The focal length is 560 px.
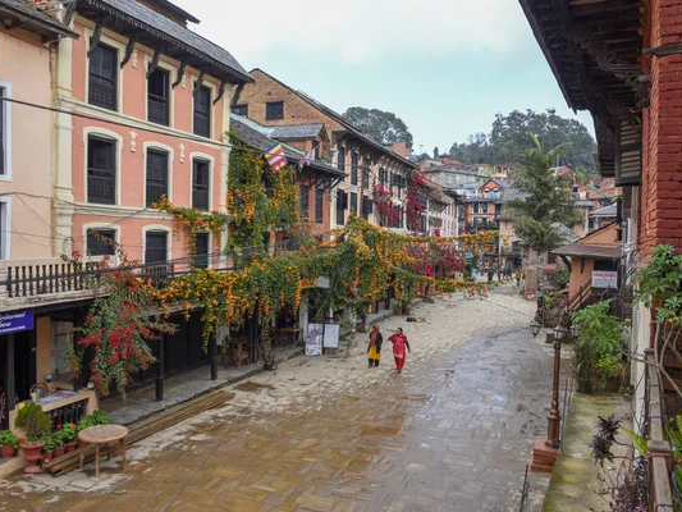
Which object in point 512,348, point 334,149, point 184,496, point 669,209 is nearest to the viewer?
point 669,209

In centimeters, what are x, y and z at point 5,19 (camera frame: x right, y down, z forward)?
(-822, -579, 1359)

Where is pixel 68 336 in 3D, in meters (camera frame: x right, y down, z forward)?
(-7.20, 2.11, 14.65)

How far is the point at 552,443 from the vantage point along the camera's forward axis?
11993 mm

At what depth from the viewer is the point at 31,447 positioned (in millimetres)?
11930

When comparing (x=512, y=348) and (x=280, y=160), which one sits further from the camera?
(x=512, y=348)

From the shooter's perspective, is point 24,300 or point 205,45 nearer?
point 24,300

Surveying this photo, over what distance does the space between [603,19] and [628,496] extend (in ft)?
18.3

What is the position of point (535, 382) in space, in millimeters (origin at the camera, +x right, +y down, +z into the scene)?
(7242, 4697, 20858)

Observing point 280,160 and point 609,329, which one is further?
point 280,160

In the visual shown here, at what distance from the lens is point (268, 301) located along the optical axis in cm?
2049

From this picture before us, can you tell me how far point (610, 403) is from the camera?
1614 centimetres

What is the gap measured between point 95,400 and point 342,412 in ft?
22.5

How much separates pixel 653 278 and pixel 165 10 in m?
23.0

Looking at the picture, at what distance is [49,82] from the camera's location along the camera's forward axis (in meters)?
15.0

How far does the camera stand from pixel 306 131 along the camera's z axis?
104 feet

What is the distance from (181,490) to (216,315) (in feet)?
26.3

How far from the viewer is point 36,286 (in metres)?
13.1

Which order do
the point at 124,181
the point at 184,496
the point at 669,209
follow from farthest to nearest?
the point at 124,181 > the point at 184,496 > the point at 669,209

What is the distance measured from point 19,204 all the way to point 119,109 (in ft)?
15.6

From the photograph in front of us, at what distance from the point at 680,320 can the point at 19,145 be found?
1489 centimetres

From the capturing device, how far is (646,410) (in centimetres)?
529

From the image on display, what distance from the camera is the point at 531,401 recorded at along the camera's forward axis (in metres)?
18.2
